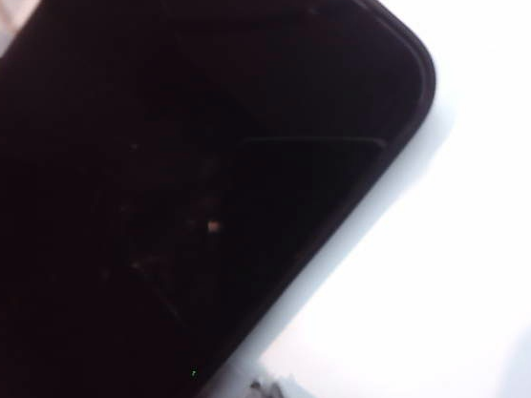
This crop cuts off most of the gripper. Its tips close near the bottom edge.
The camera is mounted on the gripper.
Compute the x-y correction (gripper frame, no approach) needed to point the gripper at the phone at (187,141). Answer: 0.022 metres left, 0.039 metres up
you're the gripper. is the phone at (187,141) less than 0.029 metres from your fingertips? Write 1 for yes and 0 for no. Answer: 0
